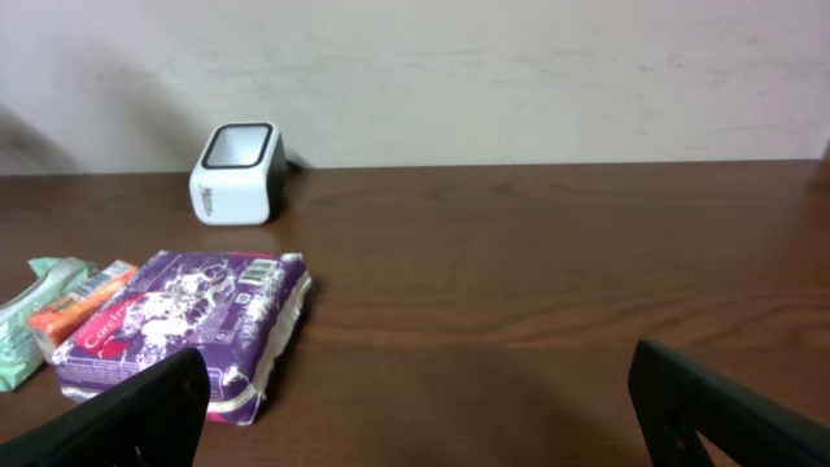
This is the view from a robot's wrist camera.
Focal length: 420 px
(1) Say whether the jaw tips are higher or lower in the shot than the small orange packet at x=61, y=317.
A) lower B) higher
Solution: A) lower
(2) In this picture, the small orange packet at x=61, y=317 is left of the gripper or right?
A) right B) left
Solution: B) left
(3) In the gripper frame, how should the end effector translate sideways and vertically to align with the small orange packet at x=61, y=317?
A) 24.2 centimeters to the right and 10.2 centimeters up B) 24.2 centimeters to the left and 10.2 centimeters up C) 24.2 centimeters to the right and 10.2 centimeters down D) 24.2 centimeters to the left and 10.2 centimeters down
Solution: D) 24.2 centimeters to the left and 10.2 centimeters down
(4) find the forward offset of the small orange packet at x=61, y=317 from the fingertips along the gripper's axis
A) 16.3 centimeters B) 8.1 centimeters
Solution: A) 16.3 centimeters
